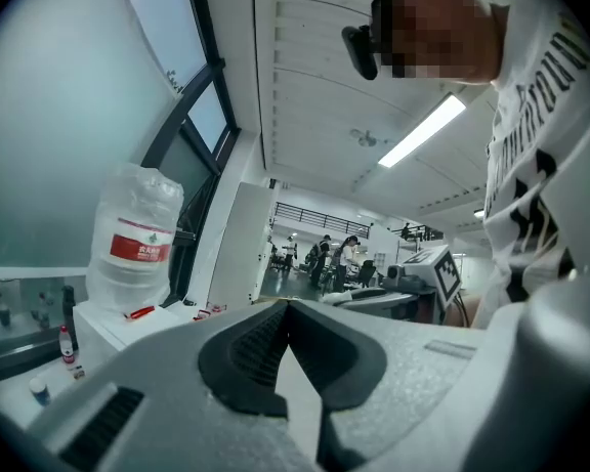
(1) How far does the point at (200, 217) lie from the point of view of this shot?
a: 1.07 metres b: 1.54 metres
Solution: b: 1.54 metres
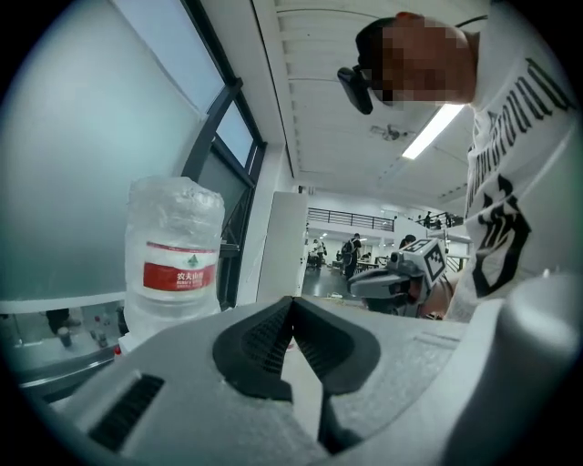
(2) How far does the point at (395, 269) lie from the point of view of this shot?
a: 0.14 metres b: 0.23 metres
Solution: b: 0.23 metres
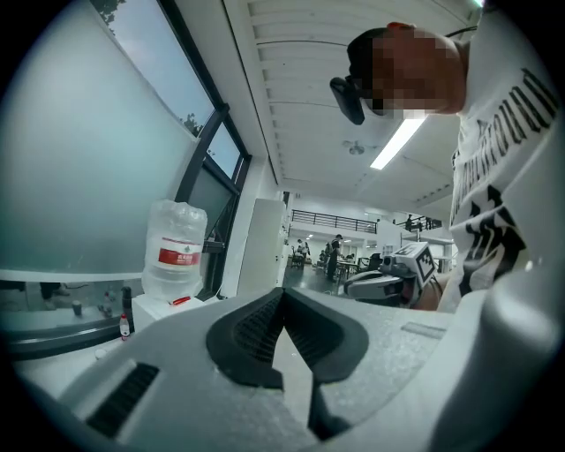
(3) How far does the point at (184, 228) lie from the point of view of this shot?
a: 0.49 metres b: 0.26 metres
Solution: a: 0.49 metres
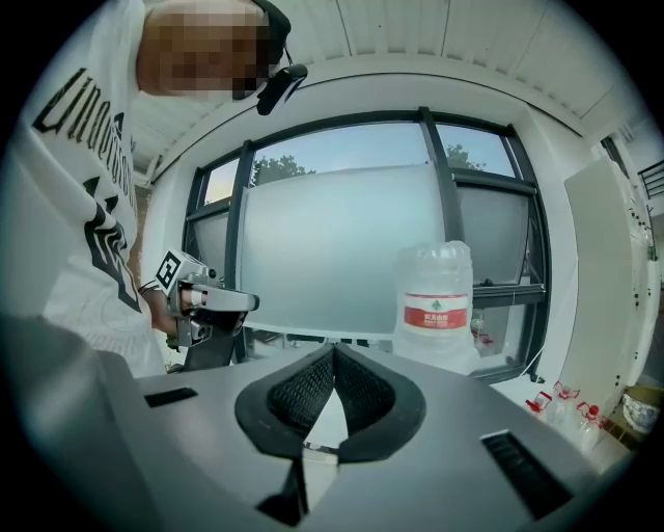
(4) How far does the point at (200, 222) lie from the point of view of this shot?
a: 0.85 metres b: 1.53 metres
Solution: b: 1.53 metres
